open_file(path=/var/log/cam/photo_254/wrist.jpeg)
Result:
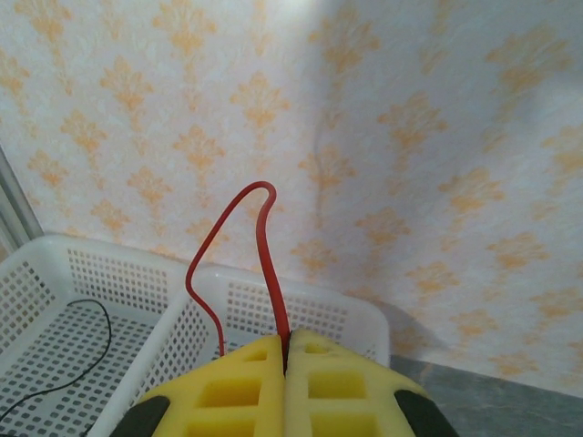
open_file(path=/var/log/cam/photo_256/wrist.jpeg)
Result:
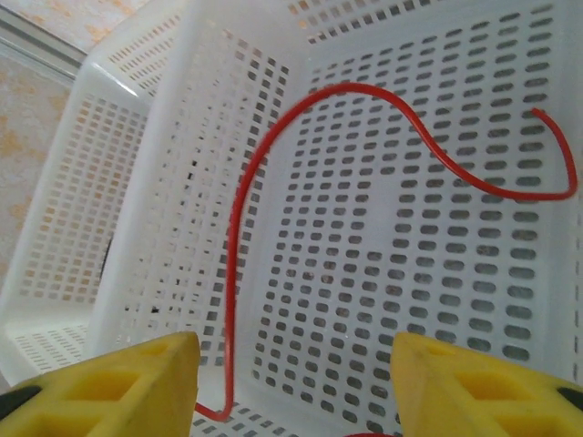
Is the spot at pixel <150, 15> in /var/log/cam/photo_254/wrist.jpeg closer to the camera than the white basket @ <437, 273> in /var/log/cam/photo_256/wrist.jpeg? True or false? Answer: false
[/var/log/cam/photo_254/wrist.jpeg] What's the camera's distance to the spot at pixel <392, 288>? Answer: 45.0 cm
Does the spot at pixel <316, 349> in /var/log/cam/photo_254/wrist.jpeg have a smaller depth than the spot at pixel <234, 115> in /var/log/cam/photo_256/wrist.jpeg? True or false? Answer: true
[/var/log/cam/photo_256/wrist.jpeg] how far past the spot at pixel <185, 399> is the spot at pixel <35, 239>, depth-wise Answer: 31.4 cm
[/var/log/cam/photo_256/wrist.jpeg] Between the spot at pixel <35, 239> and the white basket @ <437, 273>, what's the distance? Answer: 42.2 cm
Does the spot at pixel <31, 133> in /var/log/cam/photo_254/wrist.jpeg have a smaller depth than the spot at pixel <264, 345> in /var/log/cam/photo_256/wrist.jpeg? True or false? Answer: false
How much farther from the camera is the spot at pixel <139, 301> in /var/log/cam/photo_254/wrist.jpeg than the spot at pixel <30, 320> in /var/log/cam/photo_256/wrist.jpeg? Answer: 15.8 cm
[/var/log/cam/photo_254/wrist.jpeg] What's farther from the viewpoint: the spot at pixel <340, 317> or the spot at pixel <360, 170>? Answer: the spot at pixel <340, 317>
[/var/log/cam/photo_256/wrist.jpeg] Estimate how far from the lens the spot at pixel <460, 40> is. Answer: 22.5 cm
